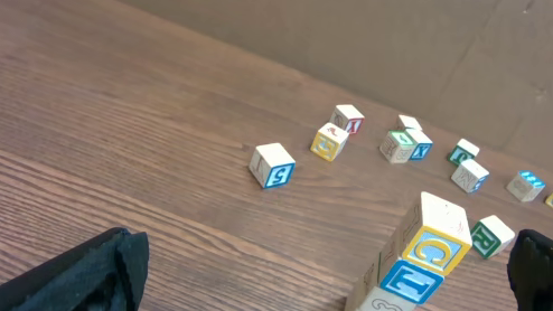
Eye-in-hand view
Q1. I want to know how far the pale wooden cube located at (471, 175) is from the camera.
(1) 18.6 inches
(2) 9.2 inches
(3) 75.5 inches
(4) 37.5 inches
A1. (1)

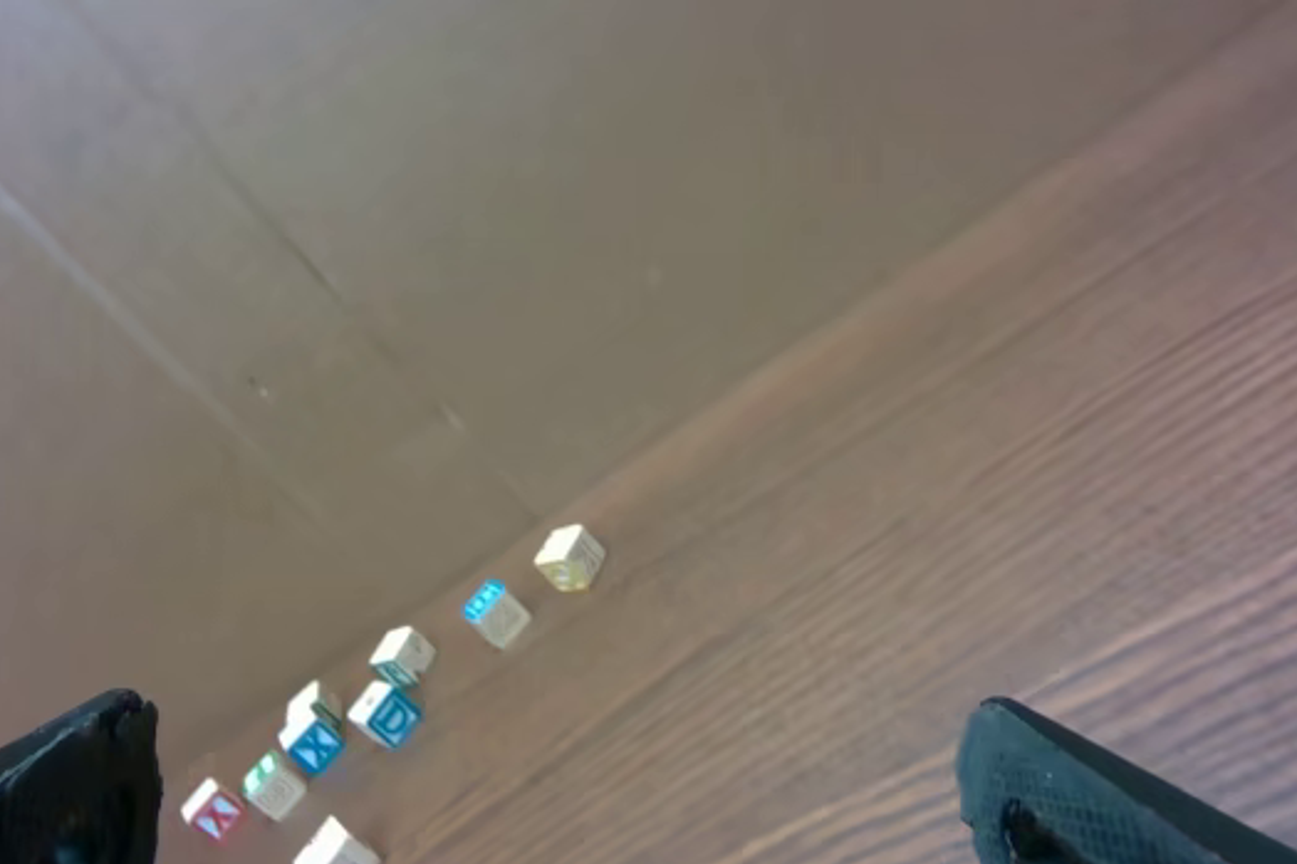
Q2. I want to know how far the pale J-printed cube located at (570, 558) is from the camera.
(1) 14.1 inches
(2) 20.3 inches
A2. (2)

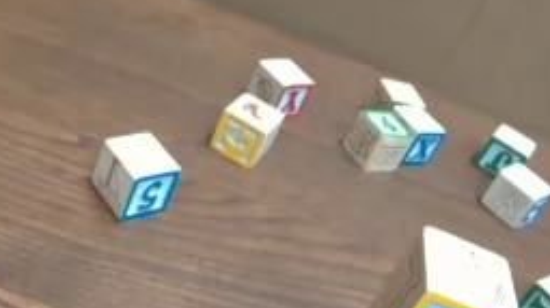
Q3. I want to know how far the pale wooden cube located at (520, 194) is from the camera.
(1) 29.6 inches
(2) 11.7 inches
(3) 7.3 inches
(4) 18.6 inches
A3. (4)

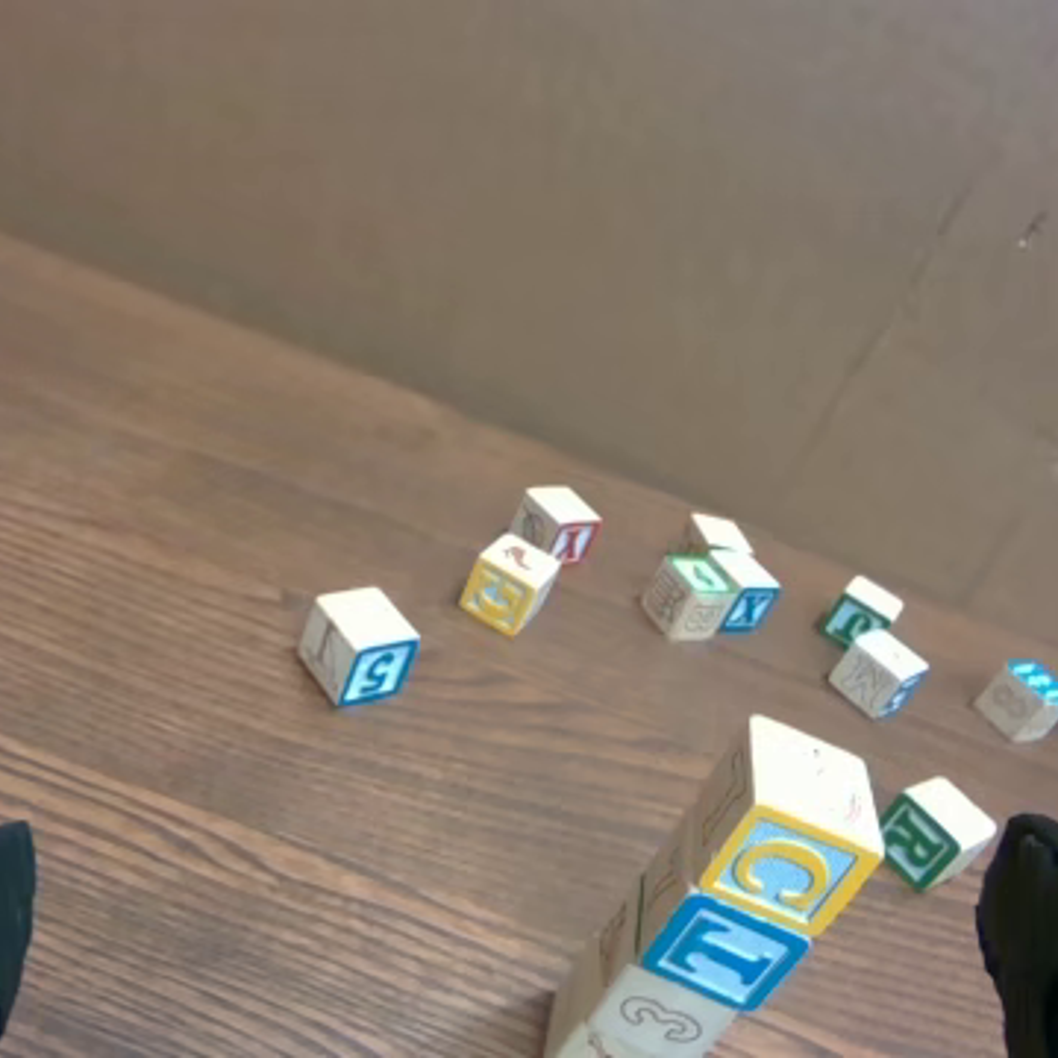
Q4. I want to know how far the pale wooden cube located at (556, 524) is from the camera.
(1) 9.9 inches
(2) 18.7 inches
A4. (2)

